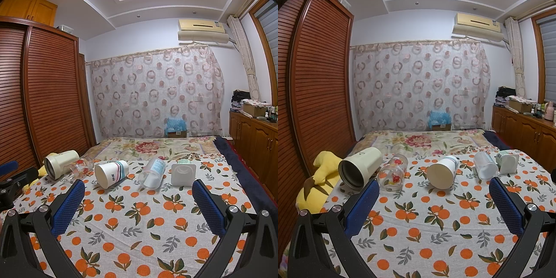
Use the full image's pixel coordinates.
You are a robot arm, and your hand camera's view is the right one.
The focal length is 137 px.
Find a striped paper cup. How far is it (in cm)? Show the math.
Pixel: (442, 171)
Edges: (428, 167), (455, 175)
Apparent span = √((455 - 428)² + (175 - 167)²) = 28 px
Real span ≈ 6.8 cm
Distance = focal length × real span / apparent span = 137 × 6.8 / 28 = 33.3 cm
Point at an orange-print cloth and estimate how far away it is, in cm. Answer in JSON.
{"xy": [435, 229], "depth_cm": 21.7}
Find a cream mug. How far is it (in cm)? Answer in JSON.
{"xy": [358, 168], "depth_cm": 28.0}
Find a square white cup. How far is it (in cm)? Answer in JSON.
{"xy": [508, 162], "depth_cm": 36.3}
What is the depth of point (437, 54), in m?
1.867
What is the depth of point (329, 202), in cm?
24.2
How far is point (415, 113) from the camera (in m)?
2.185
